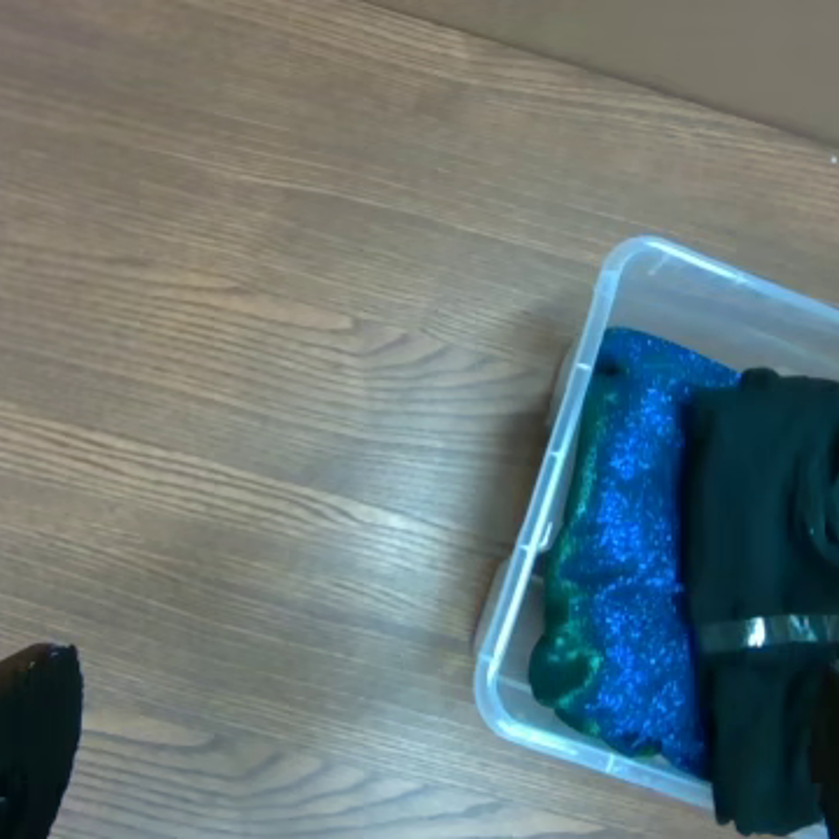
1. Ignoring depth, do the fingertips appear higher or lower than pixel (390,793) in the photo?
higher
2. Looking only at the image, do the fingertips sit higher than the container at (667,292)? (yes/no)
no
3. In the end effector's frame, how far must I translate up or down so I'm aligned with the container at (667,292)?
56 millimetres down
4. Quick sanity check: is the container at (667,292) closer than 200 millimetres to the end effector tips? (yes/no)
no
